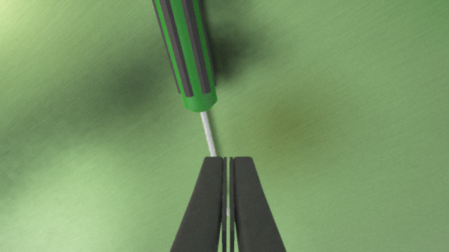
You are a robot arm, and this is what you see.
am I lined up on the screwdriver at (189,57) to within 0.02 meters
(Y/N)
N

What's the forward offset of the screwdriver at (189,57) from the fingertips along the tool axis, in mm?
30 millimeters

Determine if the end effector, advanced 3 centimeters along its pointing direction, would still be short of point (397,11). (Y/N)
Y

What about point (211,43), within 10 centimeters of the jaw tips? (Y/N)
Y

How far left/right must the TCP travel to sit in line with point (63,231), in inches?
5.0 inches to the left

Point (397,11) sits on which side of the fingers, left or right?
right

